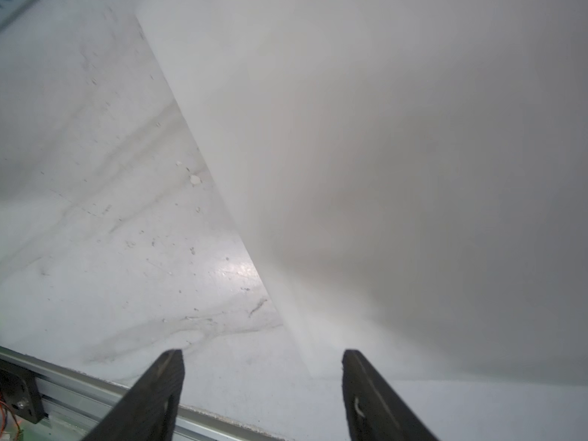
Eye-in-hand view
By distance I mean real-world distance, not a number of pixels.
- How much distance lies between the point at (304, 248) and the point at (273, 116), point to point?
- 7.1 centimeters
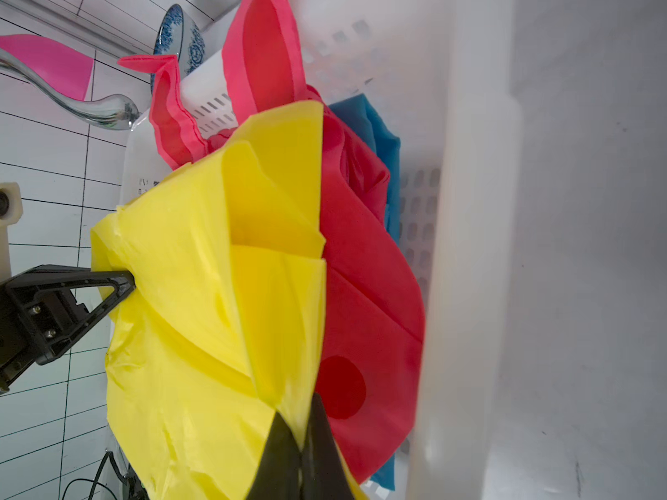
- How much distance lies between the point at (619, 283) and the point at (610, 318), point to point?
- 1.5 centimeters
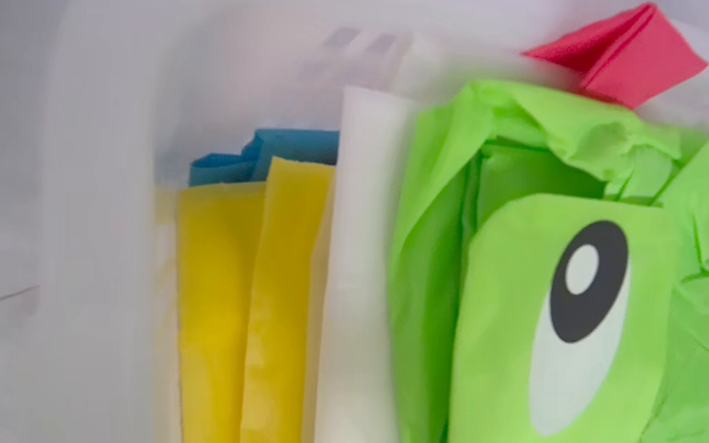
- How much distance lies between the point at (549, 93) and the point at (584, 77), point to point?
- 3.4 centimeters
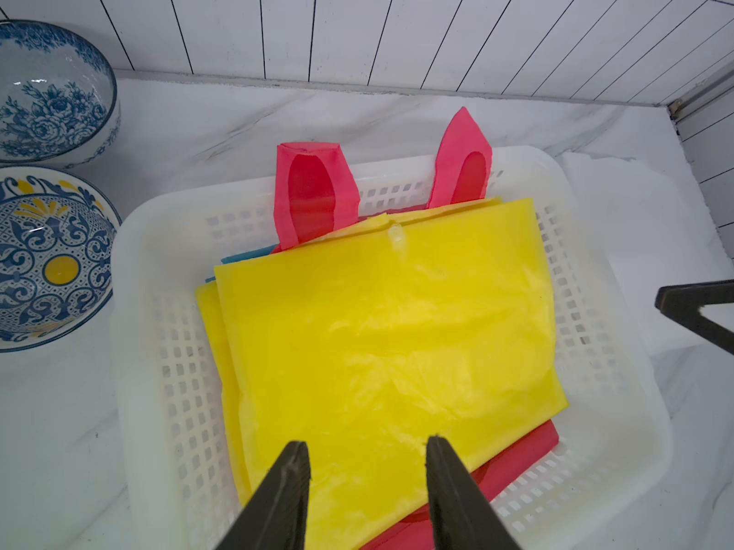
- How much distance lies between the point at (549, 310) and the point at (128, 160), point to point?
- 40.1 centimeters
